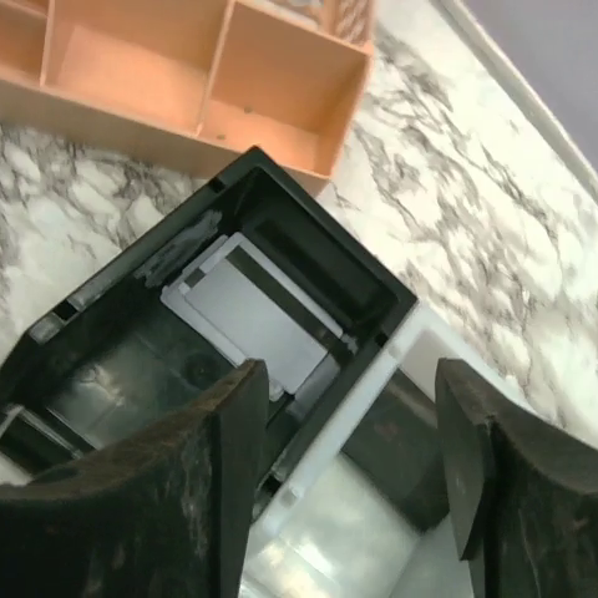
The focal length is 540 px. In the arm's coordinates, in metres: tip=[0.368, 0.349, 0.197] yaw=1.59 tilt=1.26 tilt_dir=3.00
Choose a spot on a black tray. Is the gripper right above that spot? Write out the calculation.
Black tray: at (111, 361)
Spot straight below the gripper: (223, 436)
Gap right in the image ≈ -0.063 m
Gap up in the image ≈ 0.036 m
Image right, in the arm's axes = (cos(yaw), sin(yaw)) = (cos(1.59), sin(1.59)) = (-0.019, 1.000)
Image up, in the arm's axes = (-sin(yaw), cos(yaw)) = (-1.000, -0.019)
Move = gap right · image right + gap up · image up = -0.063 · (-0.019, 1.000) + 0.036 · (-1.000, -0.019) = (-0.035, -0.064) m
Goal = tip + move = (0.368, 0.349) + (-0.035, -0.064) = (0.333, 0.285) m
Length of the move = √((-0.035)² + (-0.064)²) = 0.073 m
Lined up (within 0.02 m)? 0.073 ≥ 0.02, so no
